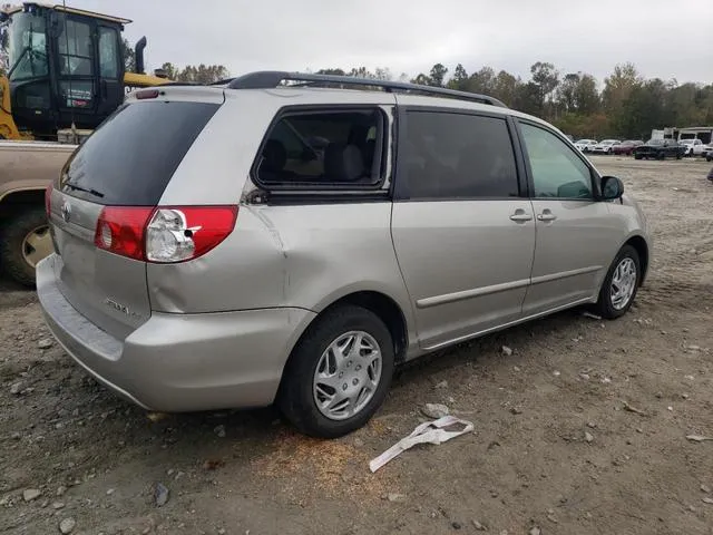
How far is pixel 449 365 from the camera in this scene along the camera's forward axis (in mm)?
4152

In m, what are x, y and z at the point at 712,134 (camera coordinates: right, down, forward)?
(38.07, -14.24, 64.62)

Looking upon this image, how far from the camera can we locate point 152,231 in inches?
96.5

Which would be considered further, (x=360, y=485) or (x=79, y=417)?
(x=79, y=417)

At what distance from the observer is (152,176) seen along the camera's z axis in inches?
102

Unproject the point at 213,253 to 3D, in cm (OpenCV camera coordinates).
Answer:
(-59, -6, 249)

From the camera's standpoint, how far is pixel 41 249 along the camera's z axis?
5512mm

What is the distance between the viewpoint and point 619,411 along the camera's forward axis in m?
3.57

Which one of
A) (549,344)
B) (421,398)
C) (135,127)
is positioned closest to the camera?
(135,127)

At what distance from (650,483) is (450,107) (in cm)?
229

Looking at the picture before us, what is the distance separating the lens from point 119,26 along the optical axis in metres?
8.96

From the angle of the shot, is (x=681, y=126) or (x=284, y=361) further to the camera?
(x=681, y=126)

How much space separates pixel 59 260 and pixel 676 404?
145 inches

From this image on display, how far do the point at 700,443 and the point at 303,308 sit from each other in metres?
2.27

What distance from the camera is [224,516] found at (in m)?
2.54

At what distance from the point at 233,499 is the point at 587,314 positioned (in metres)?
3.73

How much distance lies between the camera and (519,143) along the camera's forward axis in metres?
4.06

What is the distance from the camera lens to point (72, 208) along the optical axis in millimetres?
2910

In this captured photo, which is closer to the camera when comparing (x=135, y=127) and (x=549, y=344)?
(x=135, y=127)

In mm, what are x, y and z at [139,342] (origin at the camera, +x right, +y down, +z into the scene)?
(-888, 308, 2477)

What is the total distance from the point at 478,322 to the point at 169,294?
2066mm

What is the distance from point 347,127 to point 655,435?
7.76 feet

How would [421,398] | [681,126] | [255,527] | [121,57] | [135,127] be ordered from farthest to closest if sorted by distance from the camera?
[681,126], [121,57], [421,398], [135,127], [255,527]
